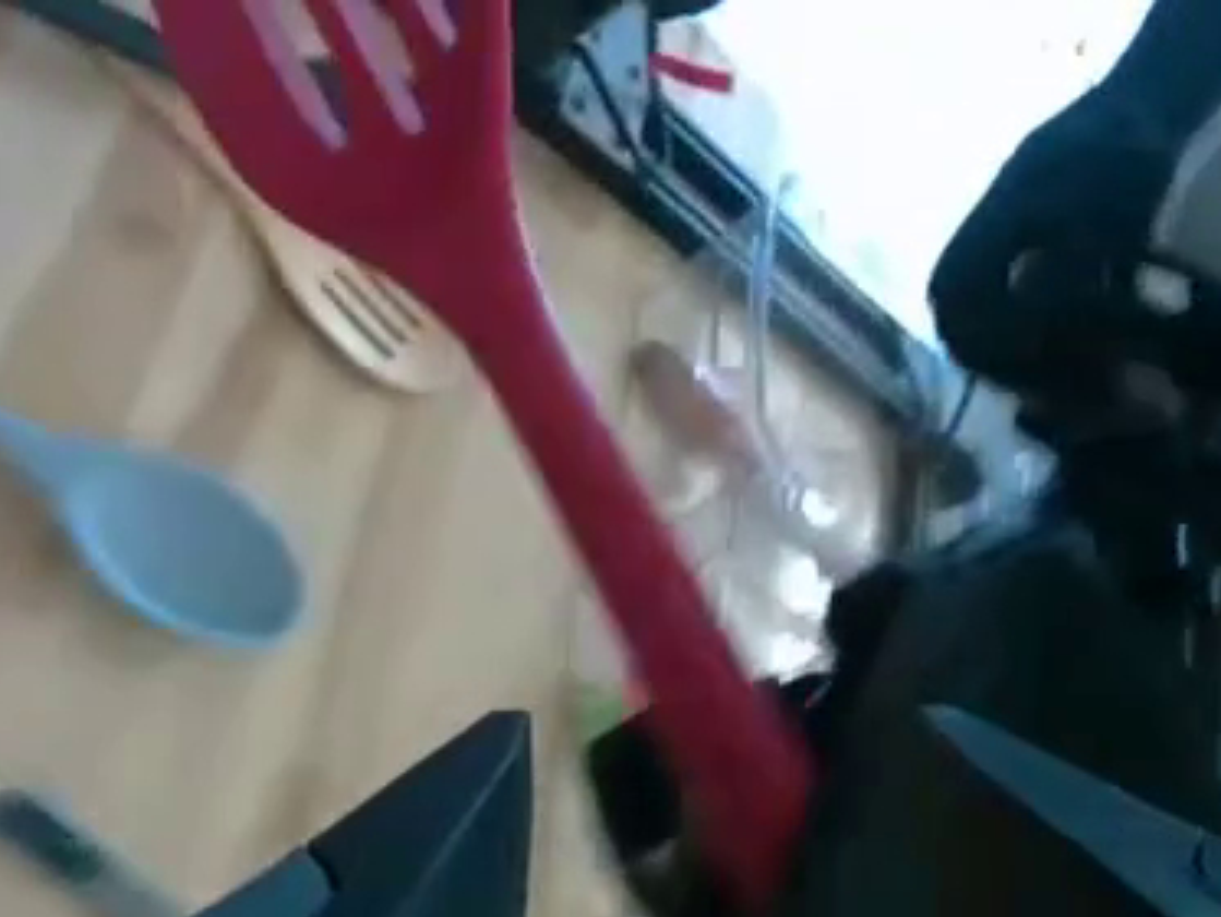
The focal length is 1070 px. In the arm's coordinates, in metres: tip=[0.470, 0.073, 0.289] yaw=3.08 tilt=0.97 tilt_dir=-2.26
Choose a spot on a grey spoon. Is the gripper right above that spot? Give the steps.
Grey spoon: at (139, 522)
Going straight down, the gripper lands at: (42, 912)
Offset right in the image ≈ 0.002 m
Offset up in the image ≈ 0.122 m
Image right, in the arm's axes = (cos(yaw), sin(yaw)) = (cos(3.08), sin(3.08)) = (-0.998, 0.062)
Image up, in the arm's axes = (-sin(yaw), cos(yaw)) = (-0.062, -0.998)
Move = offset right * image right + offset up * image up = 0.002 * (-0.998, 0.062) + 0.122 * (-0.062, -0.998) = (-0.010, -0.122) m
Target = tip + move = (0.470, 0.073) + (-0.010, -0.122) = (0.460, -0.049) m
Length of the move = sqrt((-0.010)^2 + (-0.122)^2) = 0.122 m
Lined up (within 0.02 m)? 0.122 >= 0.02, so no
